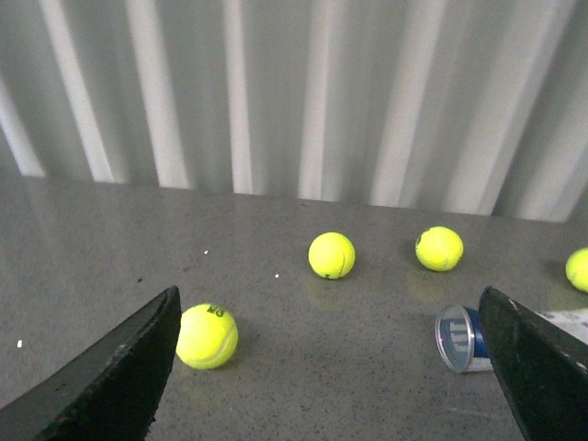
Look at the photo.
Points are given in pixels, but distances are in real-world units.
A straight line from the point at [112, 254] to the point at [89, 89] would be 0.314 m long.
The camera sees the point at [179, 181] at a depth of 0.754 m.
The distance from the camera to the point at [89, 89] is 0.647 m.
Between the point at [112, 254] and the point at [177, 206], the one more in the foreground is the point at [112, 254].
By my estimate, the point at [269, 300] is 0.492 m from the camera.
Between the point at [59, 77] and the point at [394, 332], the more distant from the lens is the point at [59, 77].
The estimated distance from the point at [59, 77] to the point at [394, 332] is 0.713 m.
